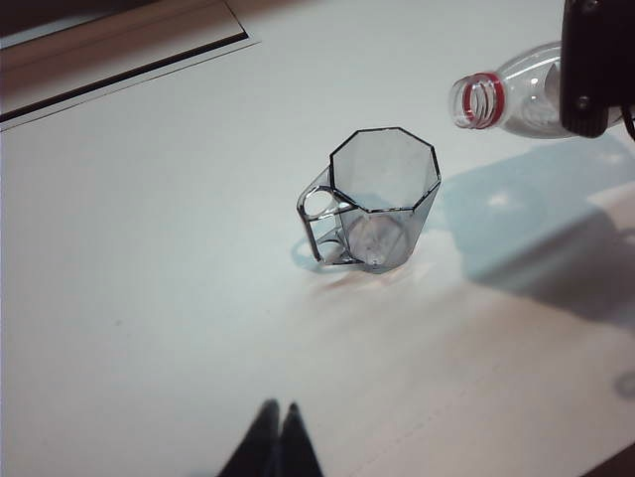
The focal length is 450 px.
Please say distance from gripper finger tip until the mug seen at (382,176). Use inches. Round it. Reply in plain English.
Looks like 12 inches.
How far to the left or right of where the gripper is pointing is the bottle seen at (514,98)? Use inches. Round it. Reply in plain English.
Roughly 5 inches right for the bottle seen at (514,98).
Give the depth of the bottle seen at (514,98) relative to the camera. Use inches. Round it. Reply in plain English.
It's roughly 11 inches from the lens.
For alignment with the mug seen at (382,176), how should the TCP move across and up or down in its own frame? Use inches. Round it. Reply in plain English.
To center the mug seen at (382,176) on the tool axis, the gripper moves 2 inches right and 2 inches down.
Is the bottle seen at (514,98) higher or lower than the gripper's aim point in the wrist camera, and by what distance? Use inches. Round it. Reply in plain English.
Just 1 inch up.
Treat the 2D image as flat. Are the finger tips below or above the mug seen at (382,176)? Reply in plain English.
In the 2D image, the finger tips are below the mug seen at (382,176).
